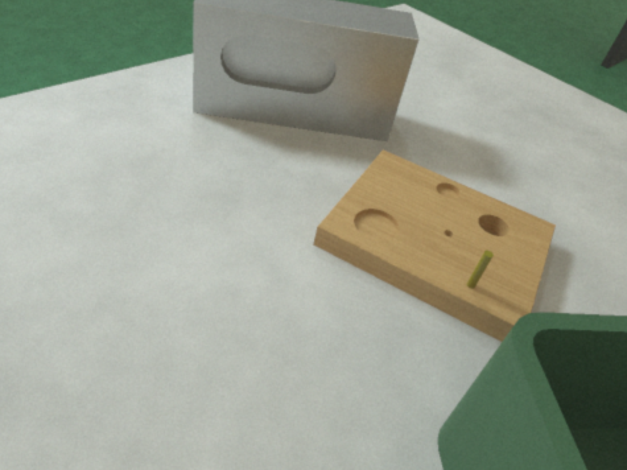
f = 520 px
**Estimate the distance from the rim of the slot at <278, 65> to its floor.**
0.8 cm.

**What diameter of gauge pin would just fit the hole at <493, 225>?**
1.9 cm.

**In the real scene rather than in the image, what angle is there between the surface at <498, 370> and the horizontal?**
90 deg.

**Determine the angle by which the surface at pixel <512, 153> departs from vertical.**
90 deg.

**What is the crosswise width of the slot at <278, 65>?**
3.7 cm.

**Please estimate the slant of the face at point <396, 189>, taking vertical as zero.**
90 deg.

